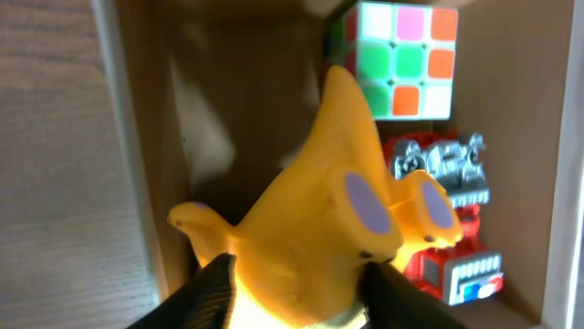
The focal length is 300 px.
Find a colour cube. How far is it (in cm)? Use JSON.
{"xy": [390, 40], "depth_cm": 14.5}
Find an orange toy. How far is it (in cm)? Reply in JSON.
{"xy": [329, 217], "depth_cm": 8.6}
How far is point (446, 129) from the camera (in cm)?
20.3
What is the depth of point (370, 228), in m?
0.084
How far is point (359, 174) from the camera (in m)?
0.097
